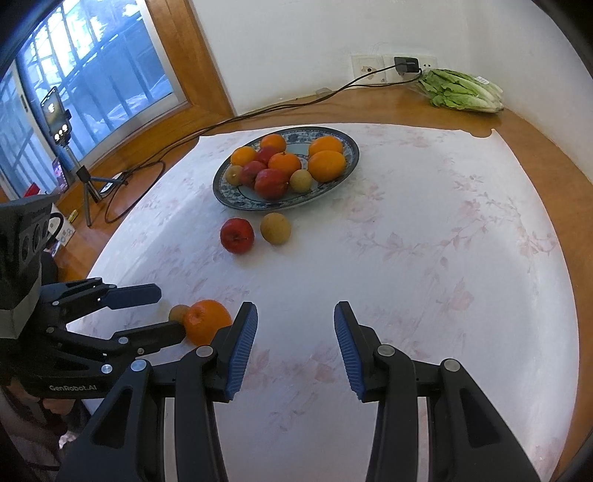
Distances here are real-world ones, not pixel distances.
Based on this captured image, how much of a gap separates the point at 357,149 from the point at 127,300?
0.912ft

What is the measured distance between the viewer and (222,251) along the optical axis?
21.3cm

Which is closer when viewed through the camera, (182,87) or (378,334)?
(378,334)

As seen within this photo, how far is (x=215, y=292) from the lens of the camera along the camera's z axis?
18.7cm

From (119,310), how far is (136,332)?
0.132 metres

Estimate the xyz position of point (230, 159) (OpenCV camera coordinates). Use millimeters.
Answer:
(-84, -115, 270)

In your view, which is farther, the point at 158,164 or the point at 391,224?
the point at 158,164

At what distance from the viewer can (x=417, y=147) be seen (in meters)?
0.246

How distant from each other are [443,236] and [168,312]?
256 millimetres

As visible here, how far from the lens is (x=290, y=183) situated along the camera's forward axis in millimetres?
219

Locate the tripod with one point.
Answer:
(86,178)

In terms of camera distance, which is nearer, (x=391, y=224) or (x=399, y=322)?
(x=399, y=322)

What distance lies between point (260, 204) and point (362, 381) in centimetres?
19.5

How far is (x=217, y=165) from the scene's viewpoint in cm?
32.9

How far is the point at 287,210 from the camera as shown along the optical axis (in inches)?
8.84

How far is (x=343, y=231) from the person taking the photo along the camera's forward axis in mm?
194

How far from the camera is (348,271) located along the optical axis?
0.170 metres

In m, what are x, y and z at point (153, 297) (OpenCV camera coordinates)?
(-0.132, 0.045, 0.179)
